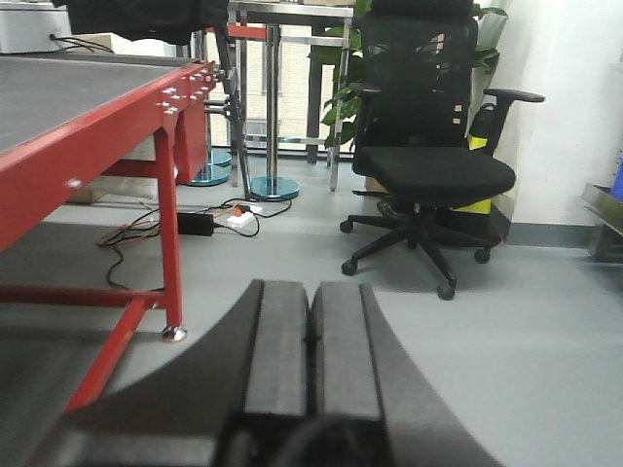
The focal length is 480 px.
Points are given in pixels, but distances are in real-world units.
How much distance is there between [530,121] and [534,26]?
0.394m

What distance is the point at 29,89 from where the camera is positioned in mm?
961

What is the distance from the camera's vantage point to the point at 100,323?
1.509 metres

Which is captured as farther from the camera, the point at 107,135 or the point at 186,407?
the point at 107,135

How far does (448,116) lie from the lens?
2040 mm

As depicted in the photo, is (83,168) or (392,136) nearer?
(83,168)

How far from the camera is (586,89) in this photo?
6.295 ft

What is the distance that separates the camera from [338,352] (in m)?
0.089

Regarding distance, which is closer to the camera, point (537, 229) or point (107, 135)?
point (107, 135)

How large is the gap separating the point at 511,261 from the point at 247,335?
2.148 meters

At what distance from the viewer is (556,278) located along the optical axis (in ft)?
6.258

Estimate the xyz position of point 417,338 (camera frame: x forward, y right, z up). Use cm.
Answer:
(151.2, 36.7, -40.8)

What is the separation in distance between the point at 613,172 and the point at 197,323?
5.843 feet

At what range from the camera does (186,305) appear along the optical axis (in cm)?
161.8

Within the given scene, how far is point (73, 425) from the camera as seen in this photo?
0.063m

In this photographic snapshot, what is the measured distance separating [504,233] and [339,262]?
829 mm

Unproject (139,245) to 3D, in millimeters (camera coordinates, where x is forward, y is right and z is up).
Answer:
(2010, -676, -153)

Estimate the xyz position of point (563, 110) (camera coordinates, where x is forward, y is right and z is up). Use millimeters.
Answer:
(1961, 1067, 402)

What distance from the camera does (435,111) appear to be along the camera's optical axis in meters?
2.025

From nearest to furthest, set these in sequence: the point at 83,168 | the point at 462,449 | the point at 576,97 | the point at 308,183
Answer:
the point at 462,449, the point at 83,168, the point at 576,97, the point at 308,183

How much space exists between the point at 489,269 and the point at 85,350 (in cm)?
150.7

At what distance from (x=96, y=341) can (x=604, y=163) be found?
80.33 inches

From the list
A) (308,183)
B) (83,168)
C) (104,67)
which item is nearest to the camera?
(83,168)
